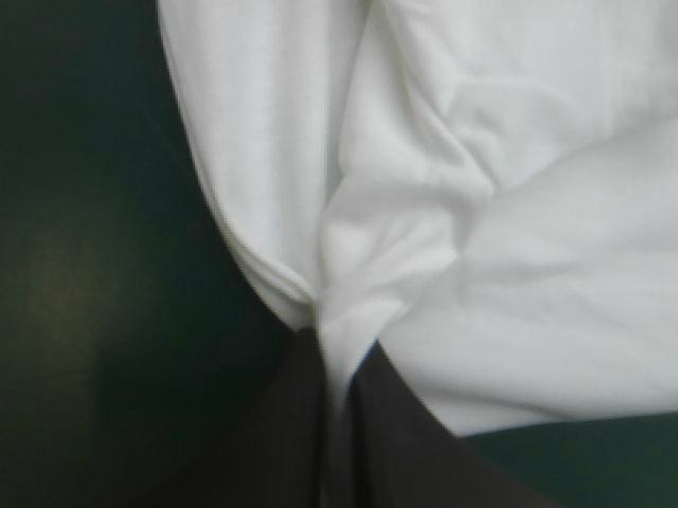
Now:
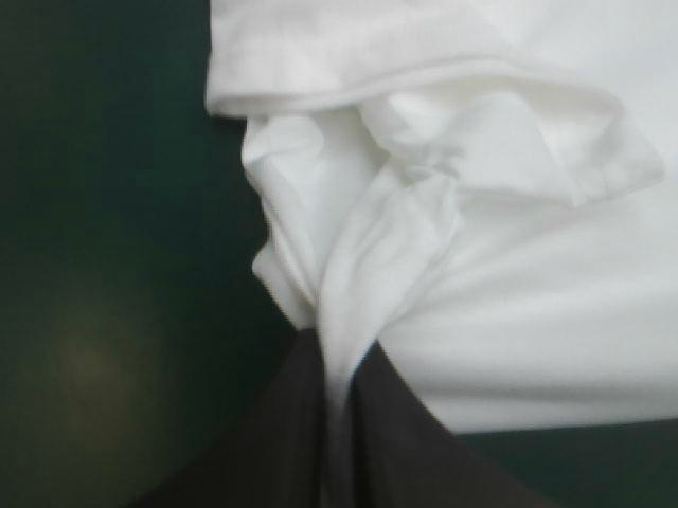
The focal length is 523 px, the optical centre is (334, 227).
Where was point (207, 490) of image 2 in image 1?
on the gripper
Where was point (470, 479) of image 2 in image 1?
on the gripper
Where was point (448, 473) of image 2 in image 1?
on the gripper
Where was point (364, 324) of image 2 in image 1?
moved
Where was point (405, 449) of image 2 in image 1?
on the gripper
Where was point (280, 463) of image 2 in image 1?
on the gripper
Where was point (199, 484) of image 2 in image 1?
on the gripper
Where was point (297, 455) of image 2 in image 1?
on the gripper
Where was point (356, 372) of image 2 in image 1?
on the gripper
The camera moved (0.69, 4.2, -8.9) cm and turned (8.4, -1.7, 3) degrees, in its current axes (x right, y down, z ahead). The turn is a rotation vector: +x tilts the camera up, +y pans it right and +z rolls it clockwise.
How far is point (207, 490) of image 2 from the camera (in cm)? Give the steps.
Same point in image 1: it moves with the camera, so can't triangulate
Estimated depth: about 6.1 cm
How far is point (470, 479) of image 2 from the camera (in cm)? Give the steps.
Same point in image 1: it moves with the camera, so can't triangulate
Estimated depth: about 6.4 cm
